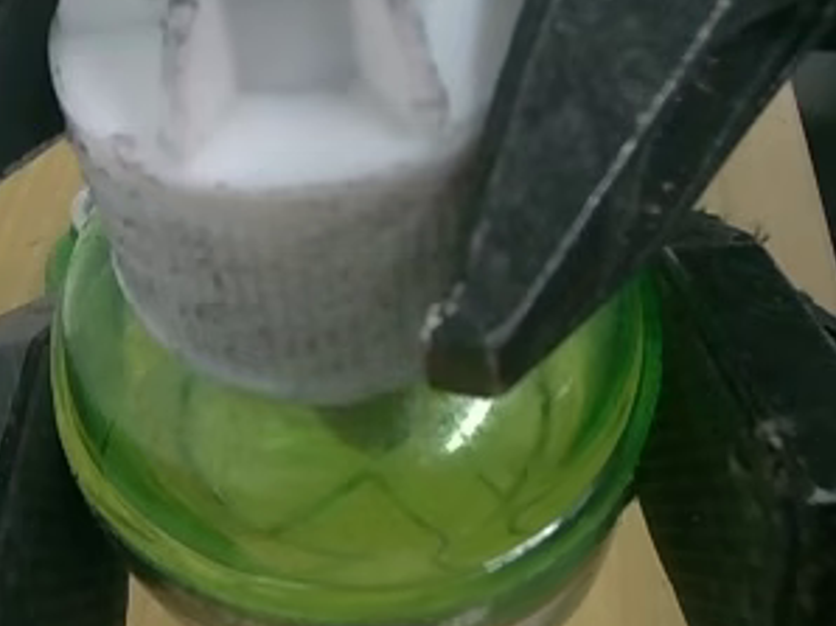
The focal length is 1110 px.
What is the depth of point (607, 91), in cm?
5.4
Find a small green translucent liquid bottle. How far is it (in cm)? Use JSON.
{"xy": [374, 551], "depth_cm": 6.8}
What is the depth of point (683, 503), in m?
0.075
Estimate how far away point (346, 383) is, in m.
0.065
